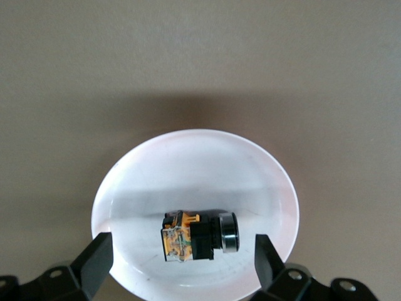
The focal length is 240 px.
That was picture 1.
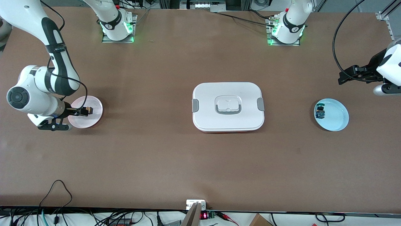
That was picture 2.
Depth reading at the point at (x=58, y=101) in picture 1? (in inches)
7.7 inches

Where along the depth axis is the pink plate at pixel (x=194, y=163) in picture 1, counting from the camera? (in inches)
8.5 inches

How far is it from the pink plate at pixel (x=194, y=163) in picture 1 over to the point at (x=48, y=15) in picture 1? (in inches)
6.3 inches

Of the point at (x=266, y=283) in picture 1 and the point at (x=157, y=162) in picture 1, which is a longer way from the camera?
The point at (x=157, y=162) in picture 1

